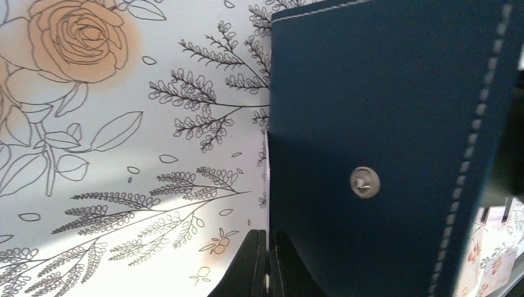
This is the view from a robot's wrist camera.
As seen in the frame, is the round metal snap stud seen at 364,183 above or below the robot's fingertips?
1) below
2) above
2
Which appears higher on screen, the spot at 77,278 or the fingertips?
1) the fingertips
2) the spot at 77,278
1
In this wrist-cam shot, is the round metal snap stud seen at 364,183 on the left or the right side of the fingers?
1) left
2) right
2
